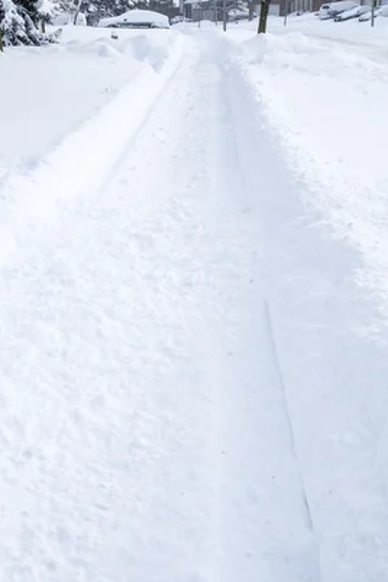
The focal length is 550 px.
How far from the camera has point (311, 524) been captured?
2543mm

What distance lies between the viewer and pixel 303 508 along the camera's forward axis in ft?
8.64

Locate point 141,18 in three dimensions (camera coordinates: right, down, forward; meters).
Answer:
(-3.83, -19.72, 40.60)

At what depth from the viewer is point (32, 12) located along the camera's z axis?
65.9ft

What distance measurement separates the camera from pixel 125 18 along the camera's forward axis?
4069 cm

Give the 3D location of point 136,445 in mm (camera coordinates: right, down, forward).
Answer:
(-309, 836, 2965)

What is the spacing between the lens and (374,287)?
12.5ft

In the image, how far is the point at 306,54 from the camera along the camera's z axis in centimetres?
2041

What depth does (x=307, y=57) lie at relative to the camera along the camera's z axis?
19.1m

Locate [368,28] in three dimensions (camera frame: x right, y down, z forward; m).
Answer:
(13.30, -19.99, 42.82)

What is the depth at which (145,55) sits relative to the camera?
19.8m

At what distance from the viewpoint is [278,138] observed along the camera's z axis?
7814mm
